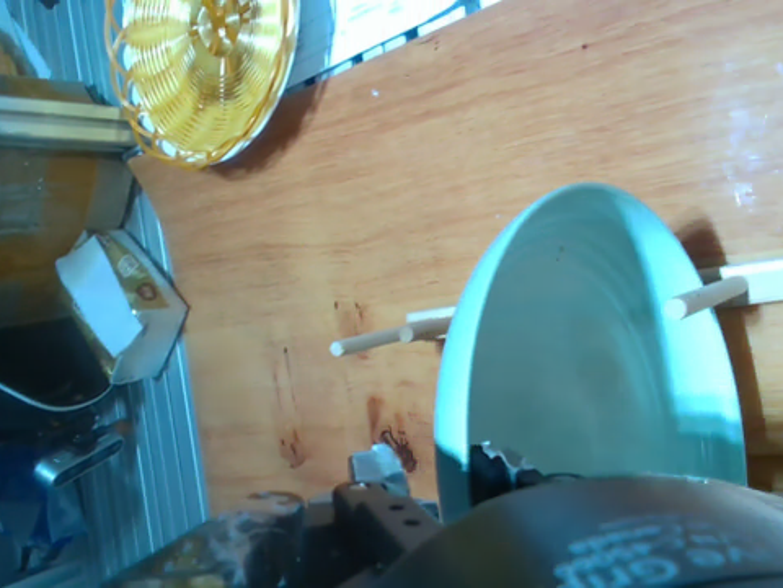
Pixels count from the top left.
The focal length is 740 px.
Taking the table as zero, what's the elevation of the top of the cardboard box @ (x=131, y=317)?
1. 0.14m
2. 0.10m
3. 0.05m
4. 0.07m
4. 0.07m
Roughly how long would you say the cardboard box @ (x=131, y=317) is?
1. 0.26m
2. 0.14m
2. 0.14m
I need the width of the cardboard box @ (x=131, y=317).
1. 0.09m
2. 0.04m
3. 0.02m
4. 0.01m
1. 0.09m
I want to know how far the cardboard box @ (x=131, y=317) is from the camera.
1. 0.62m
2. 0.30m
1. 0.62m
